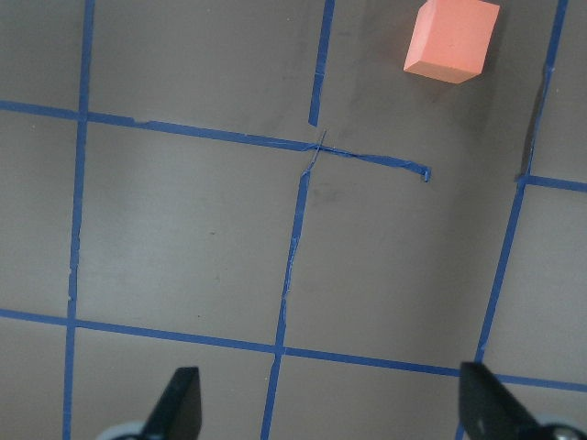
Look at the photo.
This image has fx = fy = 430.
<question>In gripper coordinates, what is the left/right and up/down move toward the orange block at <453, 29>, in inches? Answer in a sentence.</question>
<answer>Move the gripper 5.0 in to the right and 8.1 in up.</answer>
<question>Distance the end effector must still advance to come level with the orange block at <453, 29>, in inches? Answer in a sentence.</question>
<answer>It's 9.7 in.</answer>
